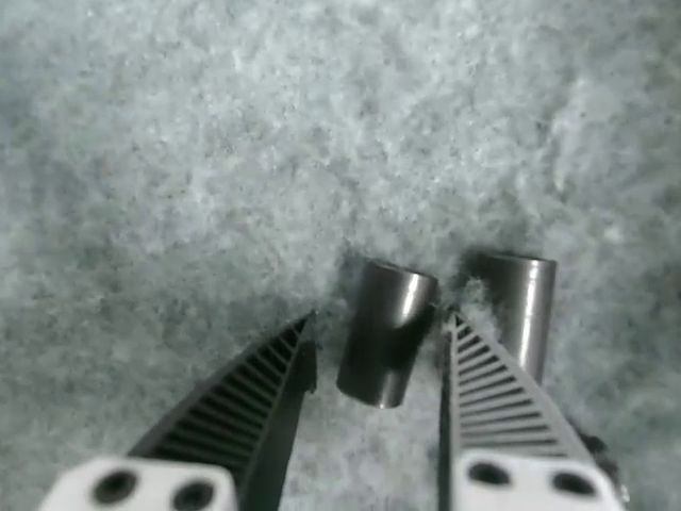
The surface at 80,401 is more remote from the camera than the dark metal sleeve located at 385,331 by 3cm.
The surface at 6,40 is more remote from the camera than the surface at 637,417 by 3cm.
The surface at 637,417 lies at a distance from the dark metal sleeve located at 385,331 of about 7cm.
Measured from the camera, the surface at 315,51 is 14cm away.
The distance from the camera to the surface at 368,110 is 14cm.
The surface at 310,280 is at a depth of 14cm.
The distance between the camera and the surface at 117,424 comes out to 15cm.
